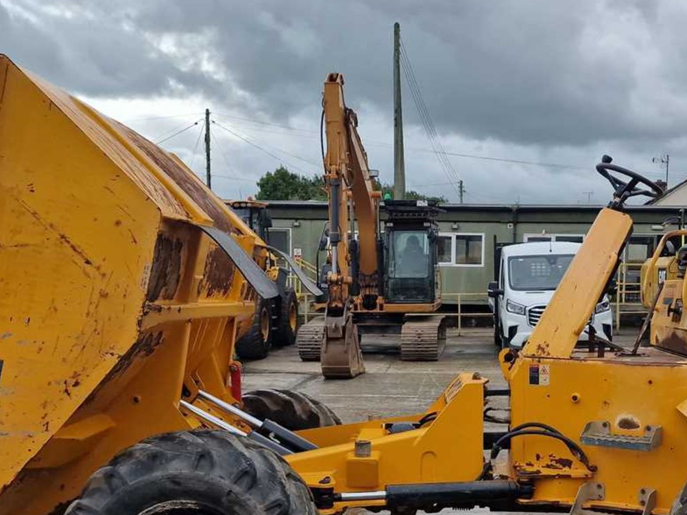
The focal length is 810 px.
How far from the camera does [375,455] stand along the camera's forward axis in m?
3.92

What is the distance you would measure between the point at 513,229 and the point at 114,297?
2341 cm

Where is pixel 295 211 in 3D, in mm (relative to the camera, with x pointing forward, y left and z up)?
(25793, 1417, 1361)

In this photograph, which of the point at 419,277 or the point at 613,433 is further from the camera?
the point at 419,277

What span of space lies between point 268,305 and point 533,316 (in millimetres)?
6117

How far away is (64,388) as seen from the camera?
334 centimetres

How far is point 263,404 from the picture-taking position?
5.22 meters

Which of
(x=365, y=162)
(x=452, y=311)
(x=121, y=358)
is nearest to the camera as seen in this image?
(x=121, y=358)

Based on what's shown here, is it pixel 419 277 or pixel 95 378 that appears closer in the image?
pixel 95 378

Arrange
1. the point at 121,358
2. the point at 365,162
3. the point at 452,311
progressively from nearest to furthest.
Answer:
the point at 121,358
the point at 365,162
the point at 452,311

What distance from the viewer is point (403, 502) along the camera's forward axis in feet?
12.4

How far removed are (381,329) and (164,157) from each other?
491 inches

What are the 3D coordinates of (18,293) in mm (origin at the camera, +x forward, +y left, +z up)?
(3395, 1273, -154)

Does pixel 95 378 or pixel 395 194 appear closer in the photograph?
pixel 95 378

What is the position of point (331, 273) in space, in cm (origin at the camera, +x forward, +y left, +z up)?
(1415, 19, -29)

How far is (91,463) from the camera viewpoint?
3.98 metres

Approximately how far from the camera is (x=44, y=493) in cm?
390

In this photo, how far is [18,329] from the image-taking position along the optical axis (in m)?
3.38

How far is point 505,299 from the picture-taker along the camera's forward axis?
15.3 metres

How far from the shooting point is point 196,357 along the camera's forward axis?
4.54 meters

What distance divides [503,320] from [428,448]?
471 inches

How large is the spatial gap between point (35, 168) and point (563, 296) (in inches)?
98.8

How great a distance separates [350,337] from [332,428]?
8536 millimetres
